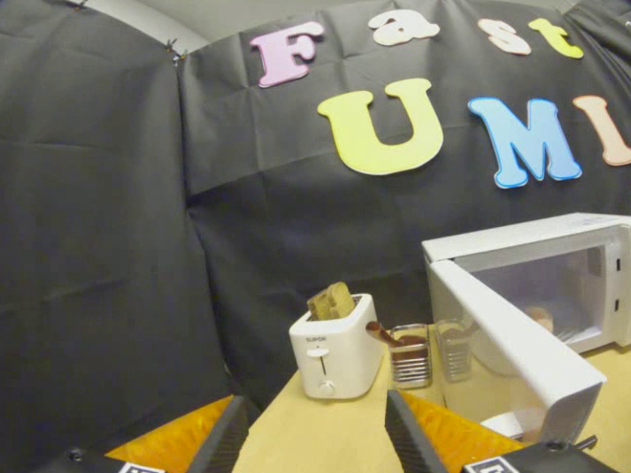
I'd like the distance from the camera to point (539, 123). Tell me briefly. The depth is 72.1 cm.
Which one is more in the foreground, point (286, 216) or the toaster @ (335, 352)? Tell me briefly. The nearer one is the toaster @ (335, 352).
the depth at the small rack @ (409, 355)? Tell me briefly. Approximately 50.3 cm.
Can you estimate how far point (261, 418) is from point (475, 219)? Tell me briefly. Around 77.8 cm, point to point.
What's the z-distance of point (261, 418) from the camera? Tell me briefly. The depth is 47.6 cm.
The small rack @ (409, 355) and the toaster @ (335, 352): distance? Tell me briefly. approx 13.9 cm
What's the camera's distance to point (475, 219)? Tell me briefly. That's 78.5 cm.
